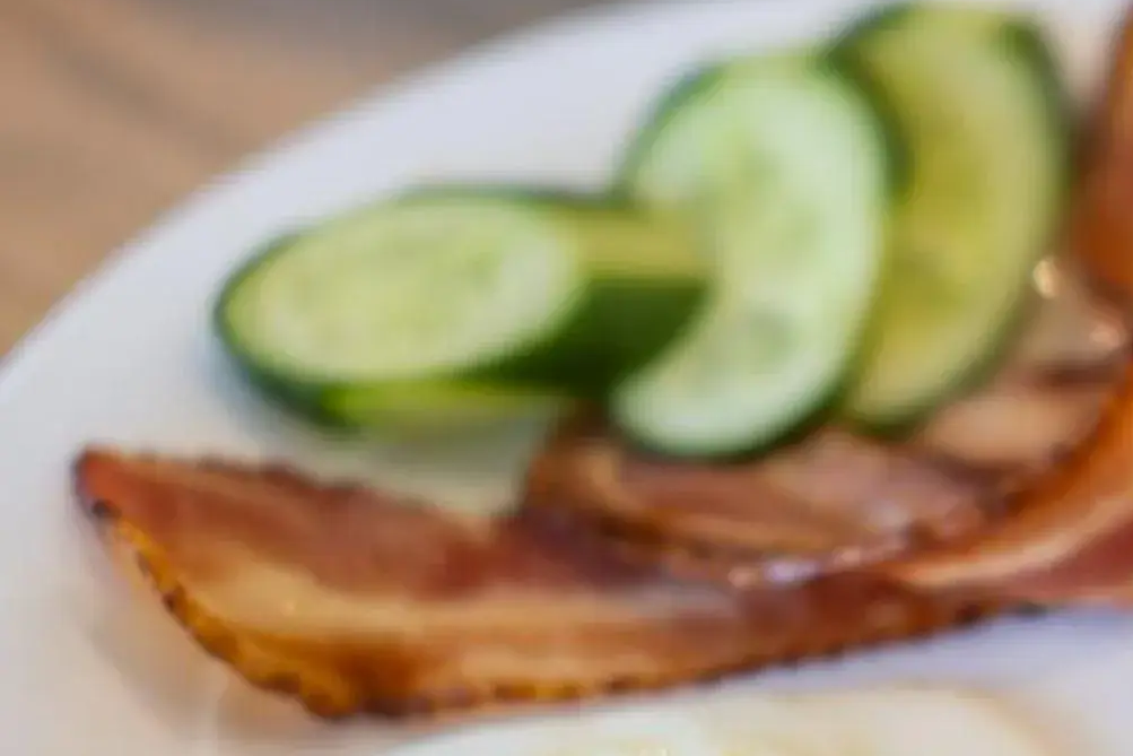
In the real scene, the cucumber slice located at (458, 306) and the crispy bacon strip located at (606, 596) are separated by 1.5 in, point to point.
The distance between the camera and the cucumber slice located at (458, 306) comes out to 19.5 in.
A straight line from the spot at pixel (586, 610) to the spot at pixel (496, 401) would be 1.2 in long.
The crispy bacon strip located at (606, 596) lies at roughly 18.8 in from the camera.
